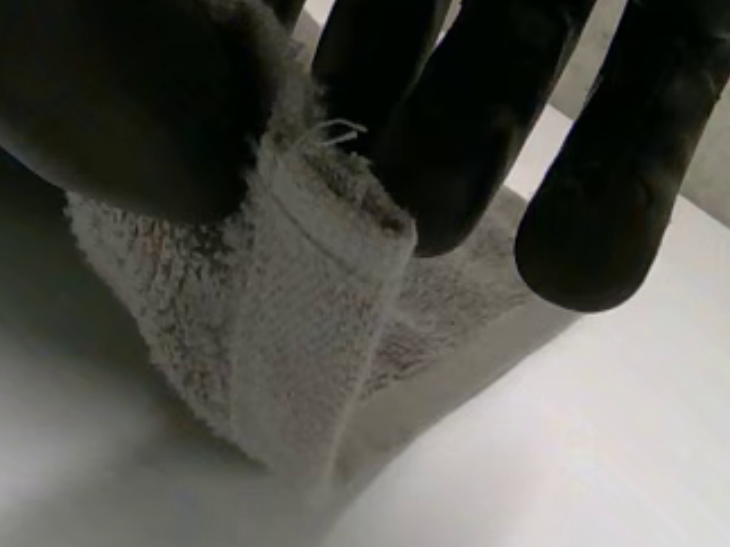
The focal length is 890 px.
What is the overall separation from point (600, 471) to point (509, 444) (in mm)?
36

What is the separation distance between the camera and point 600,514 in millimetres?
274

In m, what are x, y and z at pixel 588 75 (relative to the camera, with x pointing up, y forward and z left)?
(0.145, 0.674, -0.163)

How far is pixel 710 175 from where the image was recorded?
25.87 inches

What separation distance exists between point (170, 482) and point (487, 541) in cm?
9.1

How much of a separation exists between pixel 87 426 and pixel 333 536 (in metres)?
0.064

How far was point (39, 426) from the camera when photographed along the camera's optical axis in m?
0.191

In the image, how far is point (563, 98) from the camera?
2.251 feet

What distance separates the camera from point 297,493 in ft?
0.704

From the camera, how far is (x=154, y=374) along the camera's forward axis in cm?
22.0

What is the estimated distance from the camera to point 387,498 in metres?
0.232

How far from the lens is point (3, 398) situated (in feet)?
0.627

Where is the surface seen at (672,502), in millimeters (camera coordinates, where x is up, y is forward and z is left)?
(-76, 299, -101)

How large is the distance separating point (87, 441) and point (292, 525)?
0.051 metres

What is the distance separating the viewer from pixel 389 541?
0.220m

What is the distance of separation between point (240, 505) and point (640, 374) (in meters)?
0.217

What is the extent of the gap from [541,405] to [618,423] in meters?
0.036

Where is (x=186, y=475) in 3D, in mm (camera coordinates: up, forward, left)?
(-47, 201, 41)
